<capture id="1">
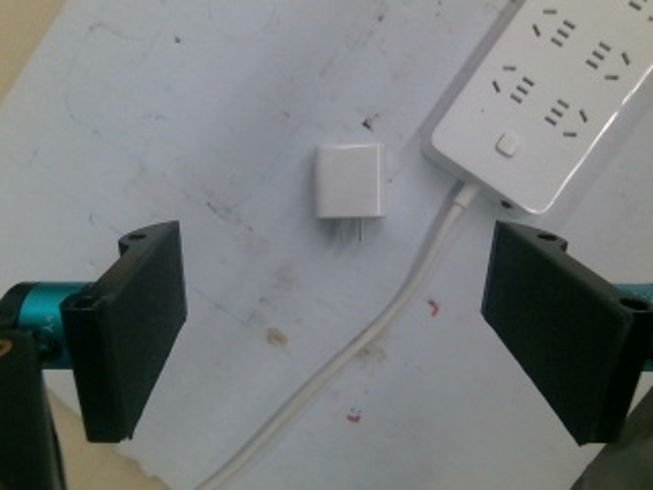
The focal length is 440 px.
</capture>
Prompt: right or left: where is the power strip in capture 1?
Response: Right.

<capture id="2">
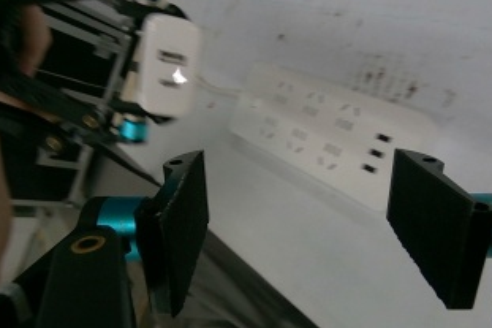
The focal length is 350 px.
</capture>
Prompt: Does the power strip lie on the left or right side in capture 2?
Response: Right.

